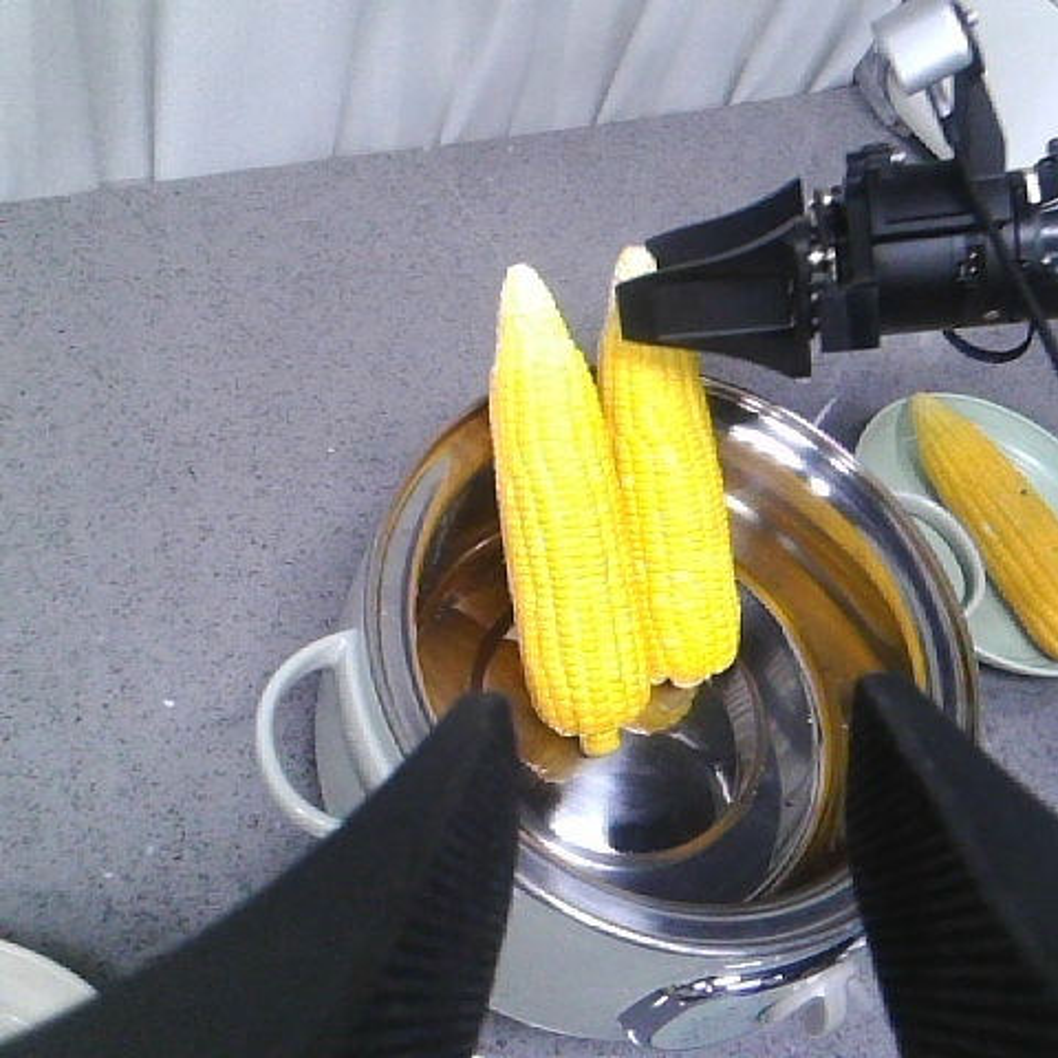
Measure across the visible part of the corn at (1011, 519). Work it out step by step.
Real span ≈ 4.8 cm
Endpoints: (978, 544), (1041, 497)
Span in pixels = √((1041 - 978)² + (544 - 497)²) = 79 px
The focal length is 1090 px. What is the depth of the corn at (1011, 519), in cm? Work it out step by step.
Depth = focal length · real span / span in pixels = 1090 · 4.8 / 79 = 66.2 cm
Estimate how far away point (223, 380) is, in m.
0.562
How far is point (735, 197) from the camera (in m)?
0.820
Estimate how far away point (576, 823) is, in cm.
45.0
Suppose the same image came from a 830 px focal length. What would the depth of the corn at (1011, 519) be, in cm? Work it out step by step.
Depth = focal length · real span / span in pixels = 830 · 4.8 / 79 = 50.4 cm
